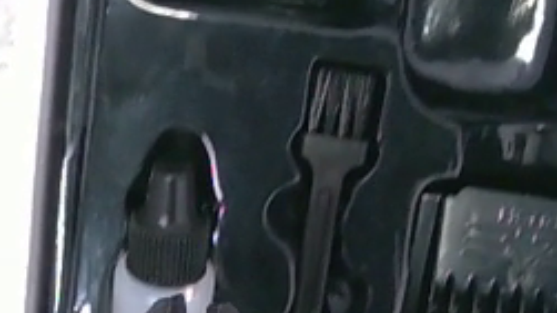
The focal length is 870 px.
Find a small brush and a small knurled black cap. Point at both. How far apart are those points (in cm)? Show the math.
Small brush: at (345, 92), depth ≈ 16.8 cm
Small knurled black cap: at (171, 229), depth ≈ 17.6 cm
Difference in the image plane ≈ 4.3 cm
Depth difference = 17.6 - 16.8 = 0.8 cm
Straight-line distance = √(difference in the image plane² + depth difference²) = √(4.3² + 0.8²) = 4.4 cm
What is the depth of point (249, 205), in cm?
17.4
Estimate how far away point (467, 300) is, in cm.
18.1
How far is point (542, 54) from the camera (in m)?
0.192
